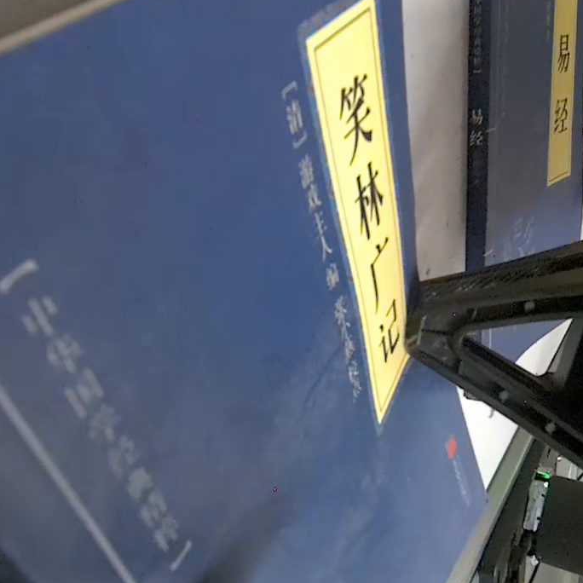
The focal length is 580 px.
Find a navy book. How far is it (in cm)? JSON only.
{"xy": [77, 257], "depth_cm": 6.8}
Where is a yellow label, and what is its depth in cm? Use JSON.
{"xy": [344, 49], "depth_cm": 11.1}
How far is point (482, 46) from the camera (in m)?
0.22
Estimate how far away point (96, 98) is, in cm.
6.6
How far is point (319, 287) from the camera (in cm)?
11.6
